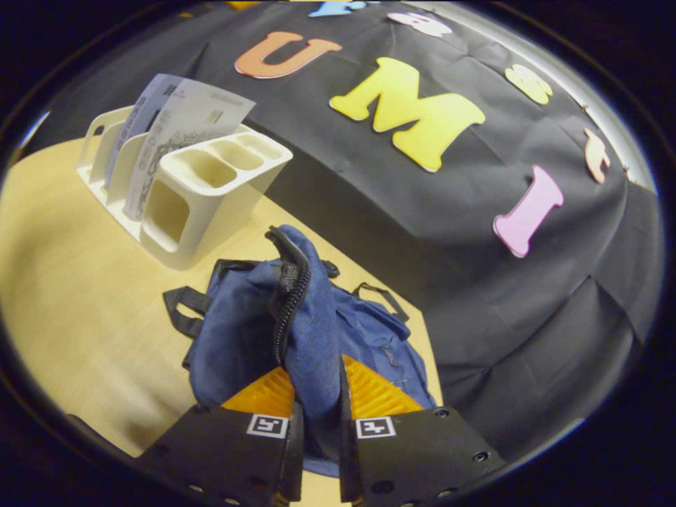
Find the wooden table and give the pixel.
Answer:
(65, 295)

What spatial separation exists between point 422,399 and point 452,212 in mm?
539

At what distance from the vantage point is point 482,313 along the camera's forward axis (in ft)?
2.229

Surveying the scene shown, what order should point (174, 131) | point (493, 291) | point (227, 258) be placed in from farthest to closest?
point (493, 291)
point (227, 258)
point (174, 131)

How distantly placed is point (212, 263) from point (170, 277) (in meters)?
0.080

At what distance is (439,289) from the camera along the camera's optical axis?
2.271 feet

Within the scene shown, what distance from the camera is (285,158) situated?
0.378 m

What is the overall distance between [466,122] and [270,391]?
77.1 centimetres

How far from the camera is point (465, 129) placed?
0.503 meters

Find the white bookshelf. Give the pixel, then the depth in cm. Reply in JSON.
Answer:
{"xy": [205, 203], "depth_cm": 22.2}

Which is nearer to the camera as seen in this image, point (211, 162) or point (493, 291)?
point (211, 162)

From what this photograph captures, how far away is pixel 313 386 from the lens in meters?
0.089

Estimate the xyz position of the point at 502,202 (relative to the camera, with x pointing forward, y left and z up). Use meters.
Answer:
(0.545, -0.484, 0.183)

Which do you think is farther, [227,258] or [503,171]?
[503,171]

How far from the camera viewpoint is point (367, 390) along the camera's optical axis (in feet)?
0.303

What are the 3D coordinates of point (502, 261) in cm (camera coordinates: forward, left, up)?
(60.7, -52.6, -1.3)

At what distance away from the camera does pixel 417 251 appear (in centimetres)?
66.2

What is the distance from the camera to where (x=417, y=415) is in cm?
6.1

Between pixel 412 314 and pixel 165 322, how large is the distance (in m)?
0.623

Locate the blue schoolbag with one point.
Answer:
(311, 331)
